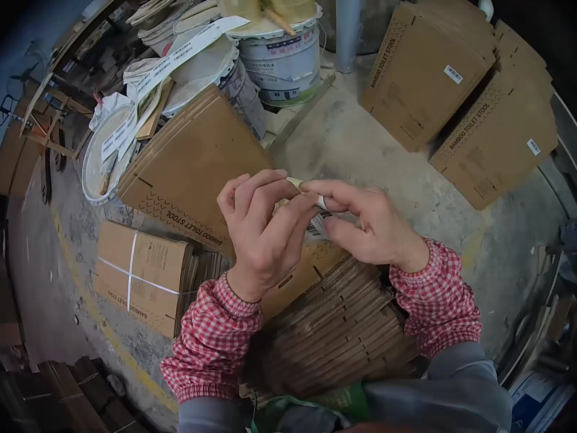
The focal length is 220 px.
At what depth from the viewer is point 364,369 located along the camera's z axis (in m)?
0.30

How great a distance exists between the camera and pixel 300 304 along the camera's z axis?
0.34 metres

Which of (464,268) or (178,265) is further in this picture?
(464,268)

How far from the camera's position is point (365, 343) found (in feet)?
1.02

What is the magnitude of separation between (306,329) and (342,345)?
0.07 metres

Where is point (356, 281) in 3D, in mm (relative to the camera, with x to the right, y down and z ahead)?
(108, 103, 332)

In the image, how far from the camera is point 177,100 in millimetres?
440

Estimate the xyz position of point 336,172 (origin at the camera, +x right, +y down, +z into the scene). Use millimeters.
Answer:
(180, -165, 813)

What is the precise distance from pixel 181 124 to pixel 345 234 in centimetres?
41.1

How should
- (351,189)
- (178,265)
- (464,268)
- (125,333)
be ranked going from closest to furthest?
1. (351,189)
2. (178,265)
3. (464,268)
4. (125,333)

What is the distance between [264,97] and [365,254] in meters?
0.75

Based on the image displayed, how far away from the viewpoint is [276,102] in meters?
0.74

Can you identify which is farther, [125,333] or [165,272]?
[125,333]

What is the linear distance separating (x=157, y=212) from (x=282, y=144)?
543mm

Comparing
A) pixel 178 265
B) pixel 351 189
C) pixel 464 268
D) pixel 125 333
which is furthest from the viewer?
pixel 125 333

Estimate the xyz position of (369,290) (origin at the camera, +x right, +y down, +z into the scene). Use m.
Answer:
(0.131, 0.119, 0.327)

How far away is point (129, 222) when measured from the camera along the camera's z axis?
95.8 cm

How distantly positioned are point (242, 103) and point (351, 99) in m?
0.54

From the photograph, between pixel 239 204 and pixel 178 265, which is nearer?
pixel 239 204

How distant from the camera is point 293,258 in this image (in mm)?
222

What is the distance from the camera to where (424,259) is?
0.20 meters

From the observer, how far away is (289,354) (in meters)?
0.33

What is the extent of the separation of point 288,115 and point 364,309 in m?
0.70
